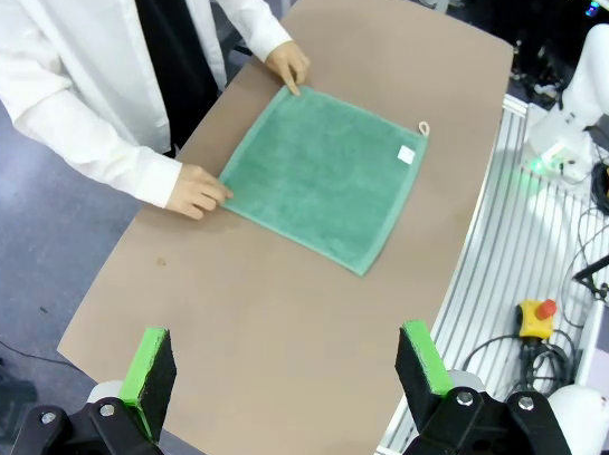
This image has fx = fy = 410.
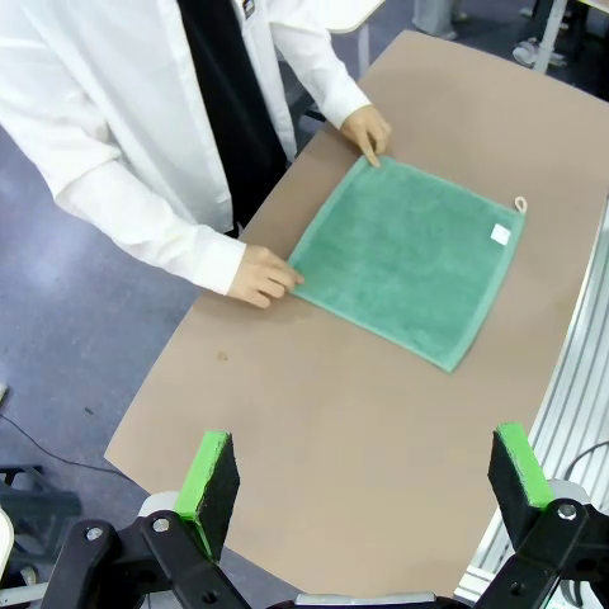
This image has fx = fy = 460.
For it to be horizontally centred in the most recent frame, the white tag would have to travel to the left.
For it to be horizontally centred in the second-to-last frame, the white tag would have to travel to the left.
